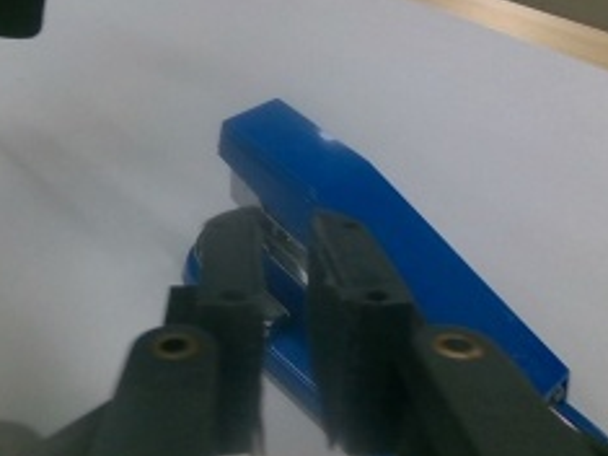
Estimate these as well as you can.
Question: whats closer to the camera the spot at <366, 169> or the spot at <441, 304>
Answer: spot at <441, 304>

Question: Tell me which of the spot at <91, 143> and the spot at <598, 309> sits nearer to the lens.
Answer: spot at <598, 309>

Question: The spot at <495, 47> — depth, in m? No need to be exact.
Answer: 0.34

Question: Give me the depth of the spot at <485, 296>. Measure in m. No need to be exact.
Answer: 0.14

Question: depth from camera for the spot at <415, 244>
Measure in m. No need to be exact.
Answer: 0.14

